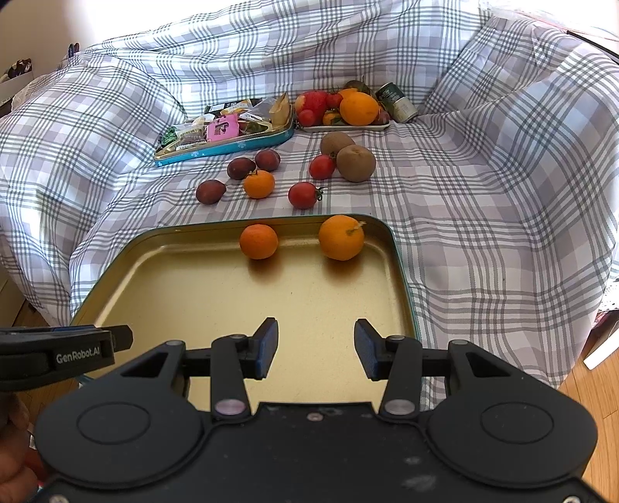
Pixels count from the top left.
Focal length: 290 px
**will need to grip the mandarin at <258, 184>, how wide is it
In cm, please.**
Roughly 4.4 cm.

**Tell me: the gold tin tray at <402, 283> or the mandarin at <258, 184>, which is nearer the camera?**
The gold tin tray.

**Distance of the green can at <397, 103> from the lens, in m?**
Roughly 0.554 m.

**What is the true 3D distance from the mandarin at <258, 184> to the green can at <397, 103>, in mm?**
Roughly 386 mm.

